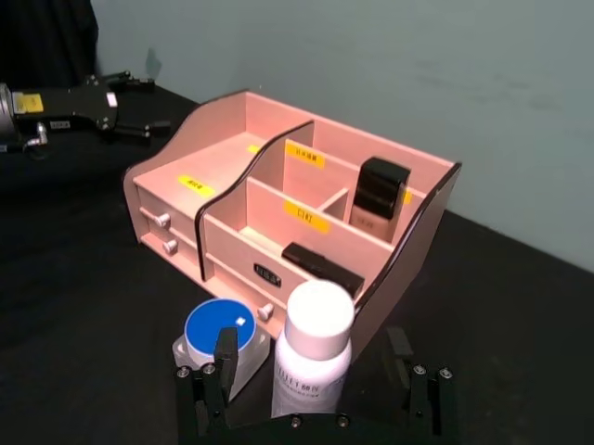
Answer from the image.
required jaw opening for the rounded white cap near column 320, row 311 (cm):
3.2
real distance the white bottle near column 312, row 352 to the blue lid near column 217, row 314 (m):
0.124
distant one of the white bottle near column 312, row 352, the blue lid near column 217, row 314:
blue lid
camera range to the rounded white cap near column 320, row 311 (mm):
184
